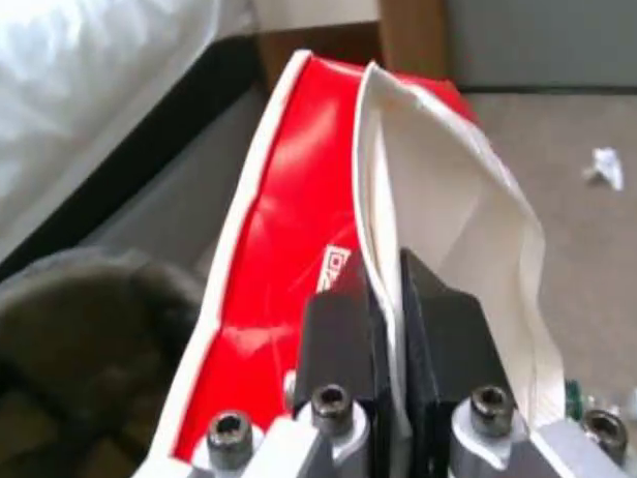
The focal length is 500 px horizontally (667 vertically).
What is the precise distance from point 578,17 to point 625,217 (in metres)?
0.487

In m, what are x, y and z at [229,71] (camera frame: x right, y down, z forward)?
(-0.226, -0.315, 1.317)

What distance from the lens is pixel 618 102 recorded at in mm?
1254

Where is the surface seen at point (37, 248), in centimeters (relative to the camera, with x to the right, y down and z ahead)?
(-52.2, 1.5, 95.9)

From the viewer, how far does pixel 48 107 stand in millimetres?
936

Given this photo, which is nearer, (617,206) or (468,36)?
(617,206)

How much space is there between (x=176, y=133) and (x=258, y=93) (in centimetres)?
28.4

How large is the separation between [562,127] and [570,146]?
0.073 m

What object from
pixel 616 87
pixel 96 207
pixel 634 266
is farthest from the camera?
pixel 616 87

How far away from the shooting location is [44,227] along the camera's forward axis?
3.195ft

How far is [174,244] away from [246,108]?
35.2cm

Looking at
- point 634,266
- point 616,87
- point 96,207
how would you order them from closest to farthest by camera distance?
point 634,266, point 96,207, point 616,87

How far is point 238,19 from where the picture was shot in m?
1.314

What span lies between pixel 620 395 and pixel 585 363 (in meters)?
0.065

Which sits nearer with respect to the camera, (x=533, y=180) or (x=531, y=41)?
(x=533, y=180)

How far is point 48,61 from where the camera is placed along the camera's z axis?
36.79 inches

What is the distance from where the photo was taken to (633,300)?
0.825 meters

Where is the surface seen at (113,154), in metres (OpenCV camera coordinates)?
(-0.422, -0.128, 1.067)

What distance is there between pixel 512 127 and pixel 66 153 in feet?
3.382

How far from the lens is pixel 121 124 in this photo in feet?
3.459

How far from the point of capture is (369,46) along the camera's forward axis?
145.2cm

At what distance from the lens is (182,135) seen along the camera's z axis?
1.215 metres
